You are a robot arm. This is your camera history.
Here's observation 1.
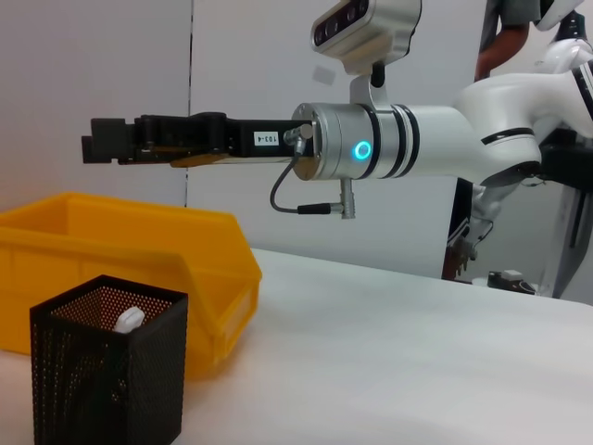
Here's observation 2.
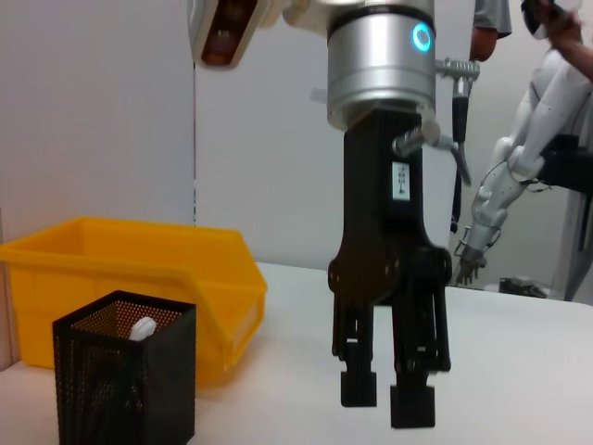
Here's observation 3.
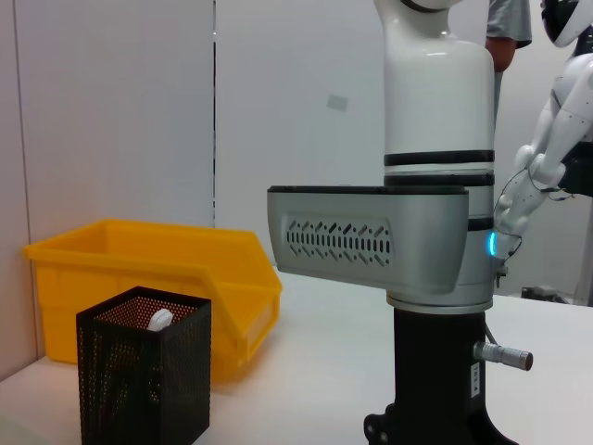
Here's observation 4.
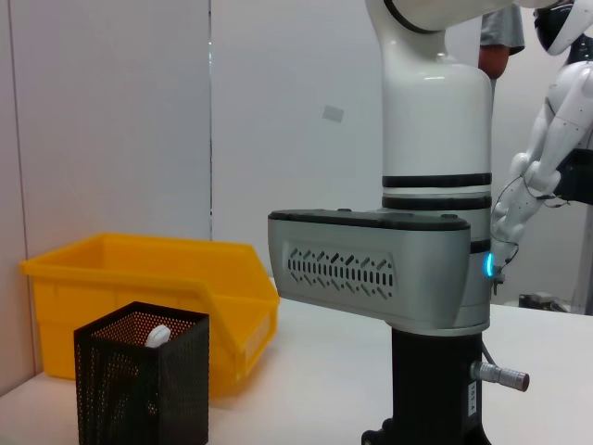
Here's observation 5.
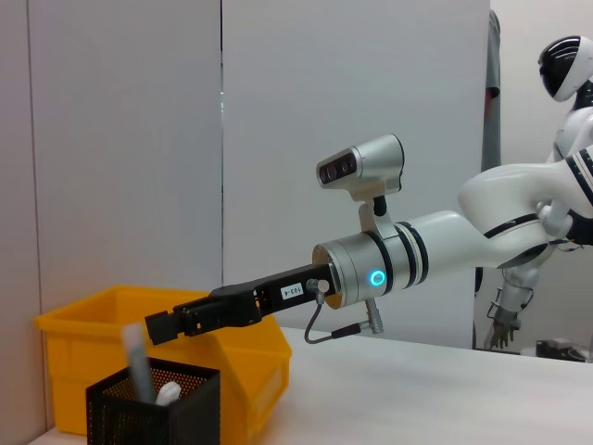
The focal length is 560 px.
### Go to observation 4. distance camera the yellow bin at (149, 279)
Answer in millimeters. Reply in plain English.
By my estimate, the yellow bin at (149, 279) is 503 millimetres from the camera.

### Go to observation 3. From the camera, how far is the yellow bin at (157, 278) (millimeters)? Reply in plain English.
The distance from the camera to the yellow bin at (157, 278) is 508 millimetres.

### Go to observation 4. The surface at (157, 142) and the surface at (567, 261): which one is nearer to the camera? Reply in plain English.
Comparing how far the surface at (157, 142) and the surface at (567, 261) are from the camera, the nearer is the surface at (157, 142).

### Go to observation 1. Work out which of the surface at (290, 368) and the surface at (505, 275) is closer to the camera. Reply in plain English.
Of the surface at (290, 368) and the surface at (505, 275), the camera is closer to the surface at (290, 368).

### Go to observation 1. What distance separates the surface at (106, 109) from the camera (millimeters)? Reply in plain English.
Relative to the camera, the surface at (106, 109) sits at a depth of 647 millimetres.

